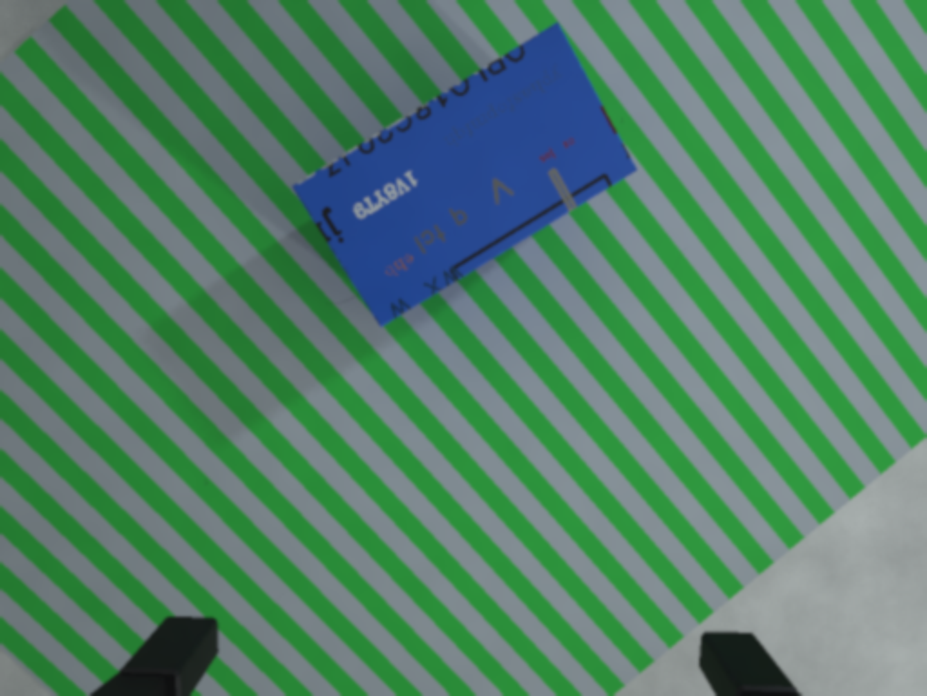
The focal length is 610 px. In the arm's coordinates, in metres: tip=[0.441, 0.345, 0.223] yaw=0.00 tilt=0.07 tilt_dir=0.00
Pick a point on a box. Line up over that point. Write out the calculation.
Box: at (466, 176)
Where the gripper would land: (437, 403)
Error right in the picture ≈ 0.006 m
Error up in the picture ≈ 0.099 m
Picture right, in the arm's axes = (cos(yaw), sin(yaw)) = (cos(0.00), sin(0.00)) = (1.000, 0.000)
Picture up, in the arm's axes = (-sin(yaw), cos(yaw)) = (0.000, 1.000)
Move = error right × picture right + error up × picture up = 0.006 × (1.000, 0.000) + 0.099 × (0.000, 1.000) = (0.006, 0.099) m
New position = tip + move = (0.441, 0.345) + (0.006, 0.099) = (0.447, 0.444) m
Length of the move = √(0.006² + 0.099²) = 0.099 m
Already lined up (within 0.02 m)? 0.099 ≥ 0.02, so no
